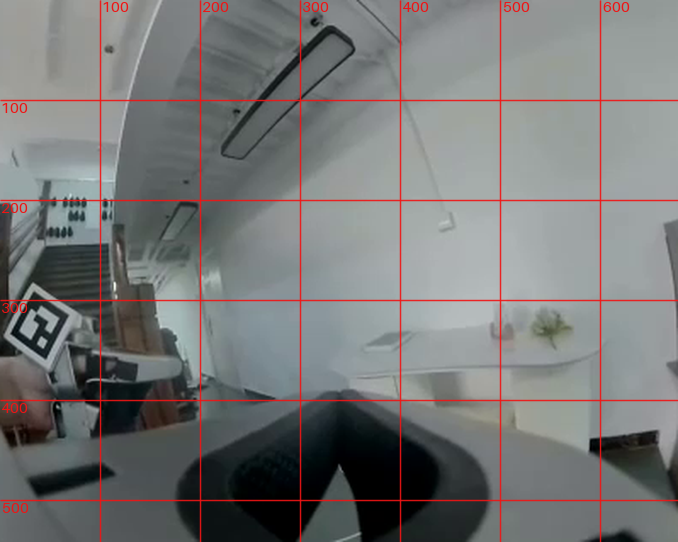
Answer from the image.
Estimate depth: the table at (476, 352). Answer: Maybe 0.90 m.
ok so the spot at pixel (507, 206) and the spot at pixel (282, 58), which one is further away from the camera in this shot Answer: the spot at pixel (282, 58)
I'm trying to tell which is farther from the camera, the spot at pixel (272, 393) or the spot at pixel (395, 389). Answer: The spot at pixel (272, 393) is further away.
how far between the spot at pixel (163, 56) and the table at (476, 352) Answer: I get 2.06 m.
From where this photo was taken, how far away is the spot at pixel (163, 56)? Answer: Depth: 0.95 m.
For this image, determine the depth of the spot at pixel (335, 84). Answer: Looks like 1.75 m.
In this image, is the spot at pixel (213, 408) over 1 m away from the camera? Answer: Yes
